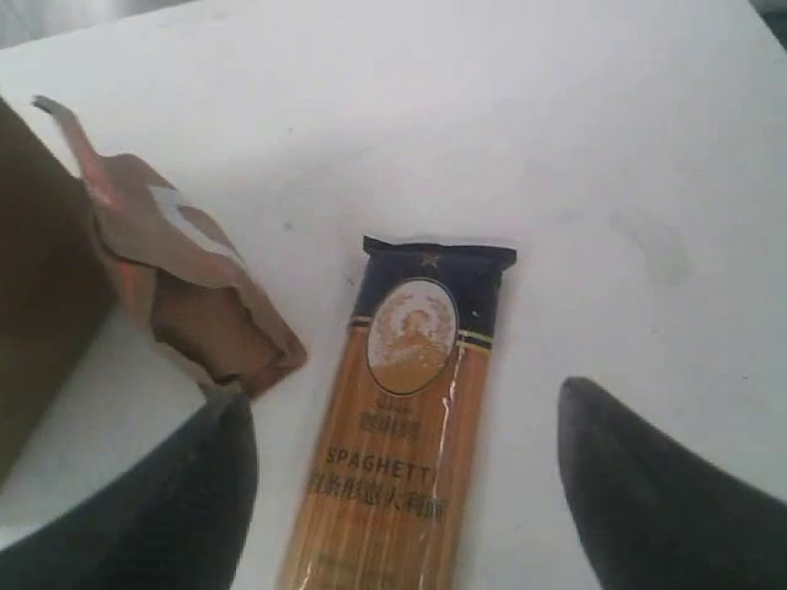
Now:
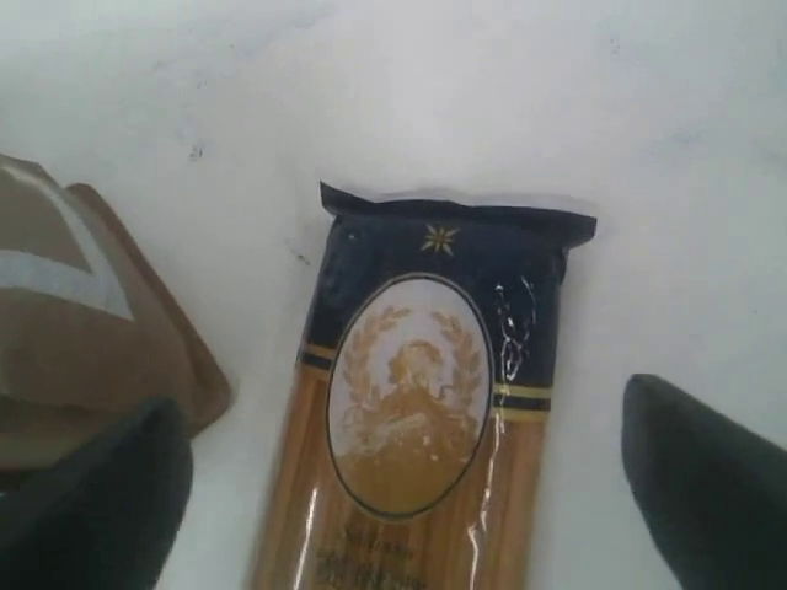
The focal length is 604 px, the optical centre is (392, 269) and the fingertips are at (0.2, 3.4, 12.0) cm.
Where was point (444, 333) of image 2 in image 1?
[432, 306]
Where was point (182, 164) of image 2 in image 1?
[279, 231]
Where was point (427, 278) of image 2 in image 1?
[423, 280]
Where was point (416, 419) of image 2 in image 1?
[415, 347]
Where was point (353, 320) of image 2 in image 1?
[382, 302]
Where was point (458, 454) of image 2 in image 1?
[438, 363]
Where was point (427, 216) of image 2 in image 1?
[423, 250]
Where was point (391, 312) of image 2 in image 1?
[403, 296]
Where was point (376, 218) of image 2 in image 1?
[395, 252]
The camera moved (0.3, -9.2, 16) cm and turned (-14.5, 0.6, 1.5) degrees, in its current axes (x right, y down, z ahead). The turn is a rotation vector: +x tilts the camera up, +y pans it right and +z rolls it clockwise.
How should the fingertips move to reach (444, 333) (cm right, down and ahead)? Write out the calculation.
In image 1: (432, 306)
Lens distortion: small
Without the rotation = (432, 306) rotated by (14.5, -0.6, -1.5) degrees = (425, 151)
Disparity in y = 151 - 333 = -182 px
Pixels from centre = 151 - 269 = -118 px
Depth = (focal length * move down - pixels from centre * move ahead) / disparity = (604 * (-9.2) - (-118) * 16) / (-182) = (-5556.8 - (-1888)) / (-182) = -3668.8 / (-182) = 20.2 cm
Right of the camera = (x - centre x) * depth / focal length = (444 - 392) * 20.2 / 604 = 1.7 cm
Down from the camera = (y - centre y) * depth / focal length = (333 - 269) * 20.2 / 604 = 2.1 cm
Offset = (right, down, depth) - fingertips = (1.7, 2.1, 20.2) - (0.2, 3.4, 12.0) = (1.5, -1.3, 8.2) cm
Is that point where the fingertips would close? no
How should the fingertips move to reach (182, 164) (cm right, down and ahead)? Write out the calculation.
In image 1: (279, 231)
Lens distortion: small
Without the rotation = (279, 231) rotated by (14.5, -0.6, -1.5) degrees = (264, 75)
Disparity in y = 75 - 164 = -89 px
Pixels from centre = 75 - 269 = -194 px
Depth = (focal length * move down - pixels from centre * move ahead) / disparity = (604 * (-9.2) - (-194) * 16) / (-89) = (-5556.8 - (-3104)) / (-89) = -2452.8 / (-89) = 27.6 cm
Right of the camera = (x - centre x) * depth / focal length = (182 - 392) * 27.6 / 604 = -9.6 cm
Down from the camera = (y - centre y) * depth / focal length = (164 - 269) * 27.6 / 604 = -4.8 cm
Offset = (right, down, depth) - fingertips = (-9.6, -4.8, 27.6) - (0.2, 3.4, 12.0) = (-9.8, -8.2, 15.6) cm
Is that point where the fingertips would close? no
